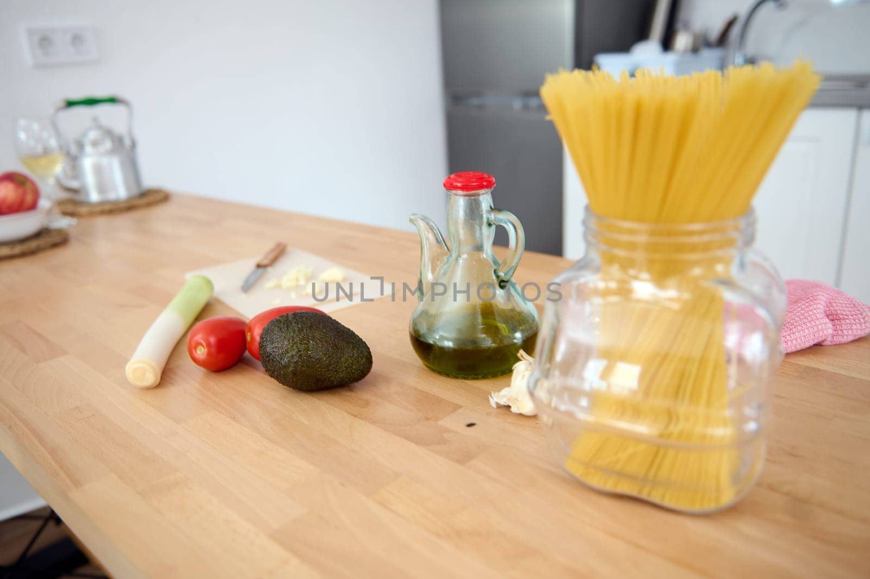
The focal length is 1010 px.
The glass jar measures 6.3 inches across.
The wine glass measures 2.6 inches across.
The avocado measures 2.5 inches across.
